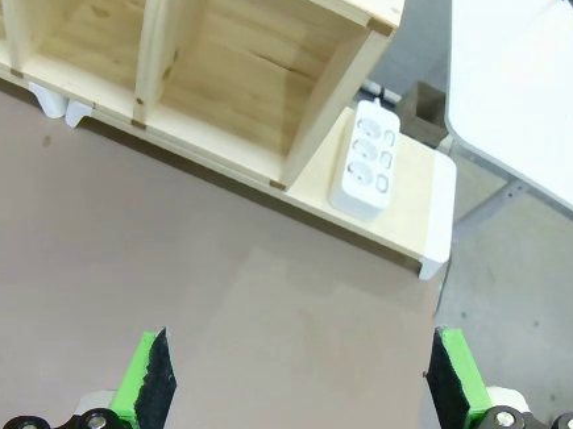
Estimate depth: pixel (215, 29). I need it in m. ~0.623 meters
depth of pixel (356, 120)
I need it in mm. ~656 millimeters
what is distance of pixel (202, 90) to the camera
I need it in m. ~0.611 meters
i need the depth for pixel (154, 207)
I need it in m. ~0.591 meters
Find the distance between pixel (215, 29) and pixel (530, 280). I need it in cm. ~196.4 centimeters
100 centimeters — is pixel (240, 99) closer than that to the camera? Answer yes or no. yes
